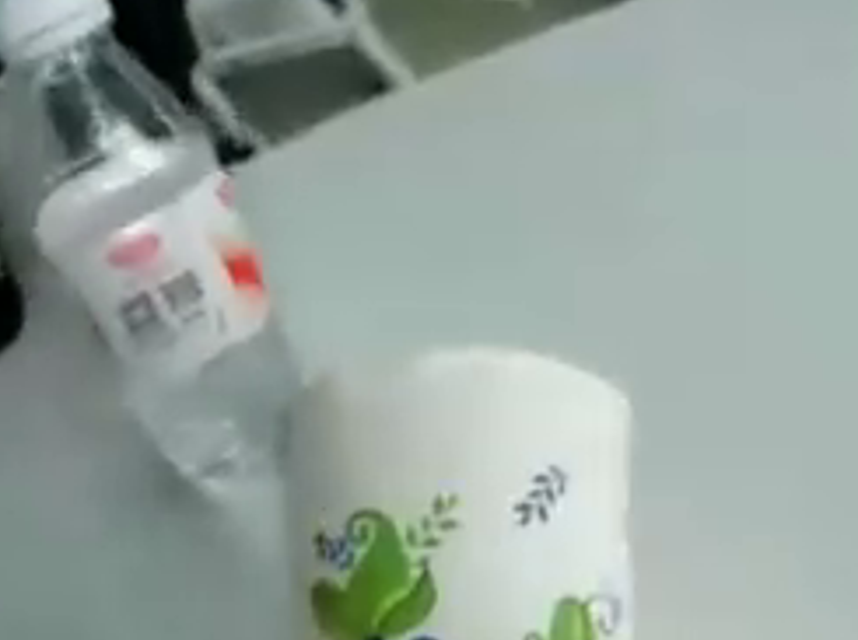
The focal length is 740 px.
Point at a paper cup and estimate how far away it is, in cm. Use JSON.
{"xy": [453, 480], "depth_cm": 10.8}
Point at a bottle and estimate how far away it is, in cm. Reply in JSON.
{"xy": [141, 229], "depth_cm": 17.2}
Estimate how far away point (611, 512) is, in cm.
11.7
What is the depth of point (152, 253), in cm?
17.7
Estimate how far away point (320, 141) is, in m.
0.449
